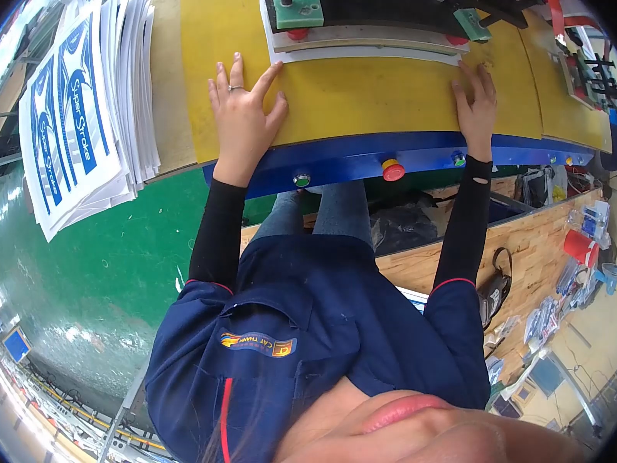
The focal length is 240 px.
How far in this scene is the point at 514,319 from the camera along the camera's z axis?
2.906 feet

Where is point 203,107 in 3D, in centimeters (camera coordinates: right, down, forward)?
(-14.9, -17.9, 28.2)

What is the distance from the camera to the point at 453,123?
304 mm

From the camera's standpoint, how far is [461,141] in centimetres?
32.4

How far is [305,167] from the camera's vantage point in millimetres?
375

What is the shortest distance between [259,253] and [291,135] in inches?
11.36

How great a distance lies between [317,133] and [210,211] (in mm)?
186

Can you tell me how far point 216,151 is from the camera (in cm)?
30.7

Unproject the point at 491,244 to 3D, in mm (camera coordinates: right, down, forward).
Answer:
(684, 47, 692)

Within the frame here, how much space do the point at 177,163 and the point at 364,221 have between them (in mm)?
490

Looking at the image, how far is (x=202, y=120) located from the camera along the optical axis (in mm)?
290

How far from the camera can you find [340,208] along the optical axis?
2.112 ft

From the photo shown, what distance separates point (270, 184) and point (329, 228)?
0.856 ft

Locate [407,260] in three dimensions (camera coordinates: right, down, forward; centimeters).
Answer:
(31.4, 9.1, 70.0)

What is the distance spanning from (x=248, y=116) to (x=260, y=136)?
0.030 metres

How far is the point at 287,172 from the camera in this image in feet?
1.266

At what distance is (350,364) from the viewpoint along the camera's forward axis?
19.7 cm
